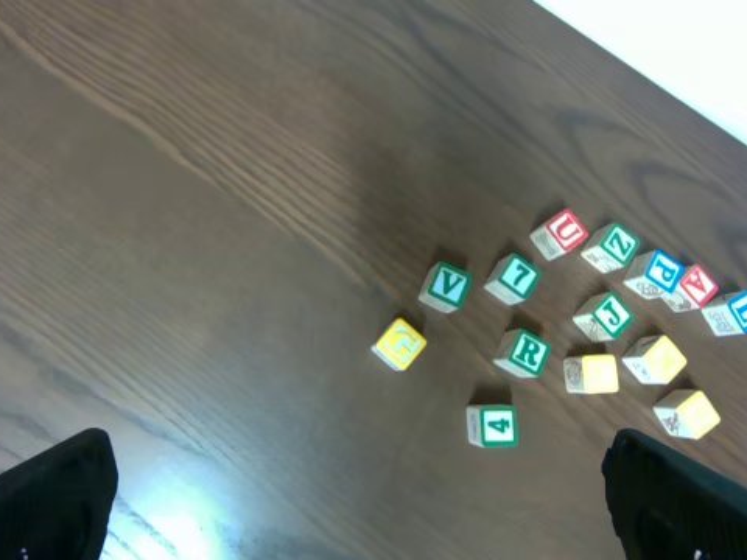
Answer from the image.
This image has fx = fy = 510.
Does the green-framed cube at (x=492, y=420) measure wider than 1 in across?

Yes.

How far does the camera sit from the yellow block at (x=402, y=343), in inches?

15.6 in.

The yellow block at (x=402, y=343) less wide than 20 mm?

No.

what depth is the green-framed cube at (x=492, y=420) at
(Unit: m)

0.393 m.

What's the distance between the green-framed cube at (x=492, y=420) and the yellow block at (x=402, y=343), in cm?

9.3 cm.

